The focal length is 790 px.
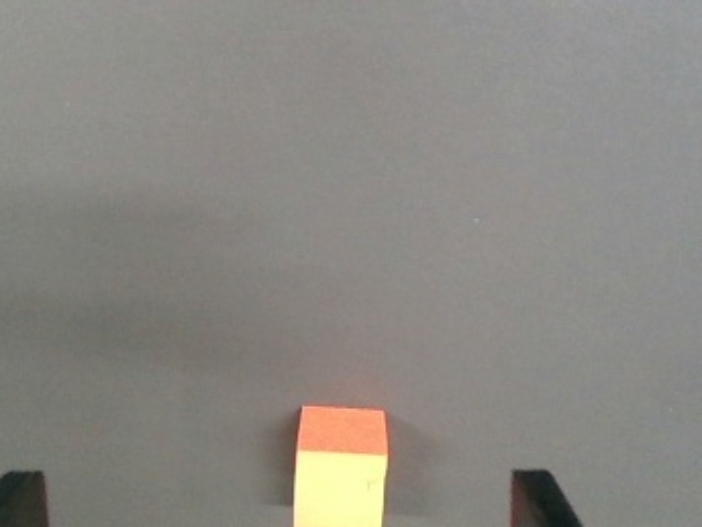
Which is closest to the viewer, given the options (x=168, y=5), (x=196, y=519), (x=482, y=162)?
(x=168, y=5)

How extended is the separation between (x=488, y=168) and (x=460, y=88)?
5.6 centimetres

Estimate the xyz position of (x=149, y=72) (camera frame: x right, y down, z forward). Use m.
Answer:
(-0.130, -0.123, 0.499)

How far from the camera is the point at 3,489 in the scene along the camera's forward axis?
0.143 m

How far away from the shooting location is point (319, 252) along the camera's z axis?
0.536 metres

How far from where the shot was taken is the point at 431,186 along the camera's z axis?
0.523 m

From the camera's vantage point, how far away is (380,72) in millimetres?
500

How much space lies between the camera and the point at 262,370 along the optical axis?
1.849 ft

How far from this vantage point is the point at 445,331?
1.820 feet

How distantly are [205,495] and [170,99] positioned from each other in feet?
0.964

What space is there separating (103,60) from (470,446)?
36.9 centimetres

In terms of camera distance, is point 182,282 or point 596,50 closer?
point 596,50

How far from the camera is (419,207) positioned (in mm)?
527

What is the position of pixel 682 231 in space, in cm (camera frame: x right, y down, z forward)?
(22.0, -2.2, 53.3)

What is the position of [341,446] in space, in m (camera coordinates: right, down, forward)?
(-0.007, 0.120, 0.528)

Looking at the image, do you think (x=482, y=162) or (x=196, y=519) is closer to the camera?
(x=482, y=162)

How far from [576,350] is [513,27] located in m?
0.225

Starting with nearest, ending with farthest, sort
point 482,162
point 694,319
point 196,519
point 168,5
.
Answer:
point 168,5 < point 482,162 < point 694,319 < point 196,519

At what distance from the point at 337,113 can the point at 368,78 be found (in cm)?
3.0

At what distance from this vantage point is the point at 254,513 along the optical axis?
59.9 centimetres

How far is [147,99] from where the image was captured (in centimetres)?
50.4

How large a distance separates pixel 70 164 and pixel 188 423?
20.4 cm

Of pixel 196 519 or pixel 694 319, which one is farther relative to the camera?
pixel 196 519
